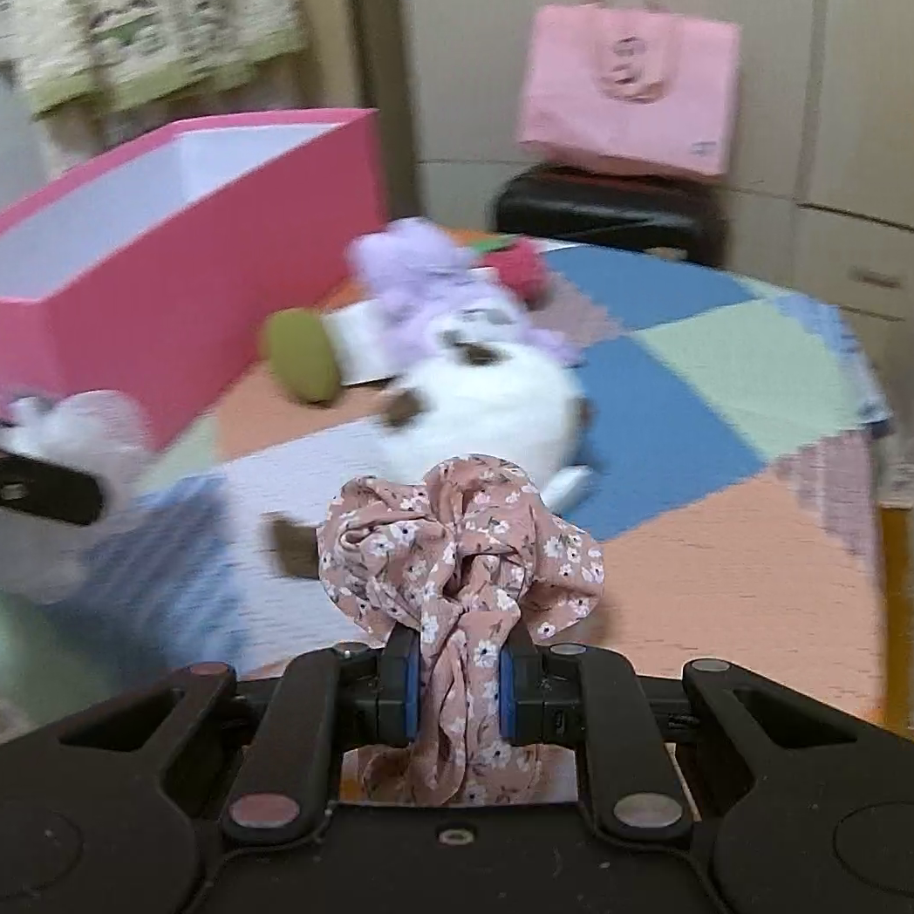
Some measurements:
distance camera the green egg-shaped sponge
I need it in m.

0.327

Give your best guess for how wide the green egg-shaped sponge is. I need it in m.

0.035

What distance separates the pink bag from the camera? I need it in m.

0.822

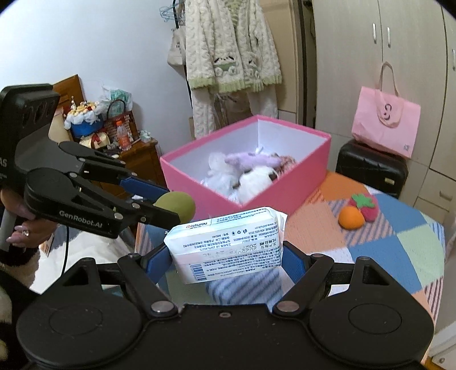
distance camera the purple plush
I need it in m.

0.391

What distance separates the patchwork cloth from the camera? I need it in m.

0.296

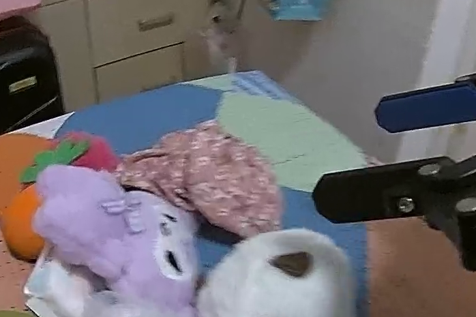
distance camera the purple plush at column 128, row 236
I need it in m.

0.247

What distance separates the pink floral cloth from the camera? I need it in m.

0.290

